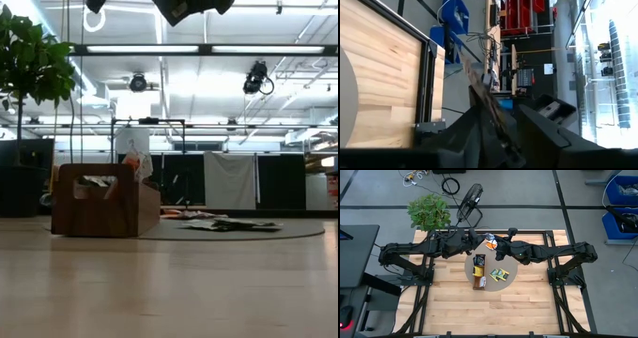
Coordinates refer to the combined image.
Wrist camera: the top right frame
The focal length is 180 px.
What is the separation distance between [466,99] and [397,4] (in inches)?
81.51

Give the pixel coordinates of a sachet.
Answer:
[481,91]

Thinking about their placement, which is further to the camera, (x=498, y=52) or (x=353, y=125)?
(x=498, y=52)

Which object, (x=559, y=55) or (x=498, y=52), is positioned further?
(x=559, y=55)

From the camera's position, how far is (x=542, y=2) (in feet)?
15.690

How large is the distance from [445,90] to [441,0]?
51.18 inches

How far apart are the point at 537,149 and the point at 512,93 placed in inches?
170.83

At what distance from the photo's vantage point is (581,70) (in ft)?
15.089

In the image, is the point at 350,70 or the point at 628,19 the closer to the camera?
the point at 350,70

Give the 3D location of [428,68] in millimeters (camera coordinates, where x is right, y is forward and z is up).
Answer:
(-238, 701, 62)

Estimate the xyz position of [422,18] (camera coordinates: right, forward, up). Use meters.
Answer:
(-0.796, 2.131, 0.795)

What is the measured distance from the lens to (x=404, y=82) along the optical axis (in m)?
0.580

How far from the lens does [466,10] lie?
293.8 centimetres

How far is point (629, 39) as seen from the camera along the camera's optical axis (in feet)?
11.429

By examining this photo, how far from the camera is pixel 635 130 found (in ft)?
10.592

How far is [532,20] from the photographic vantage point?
15.042ft

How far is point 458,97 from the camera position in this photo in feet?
9.975

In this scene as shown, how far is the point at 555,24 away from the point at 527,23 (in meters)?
0.890
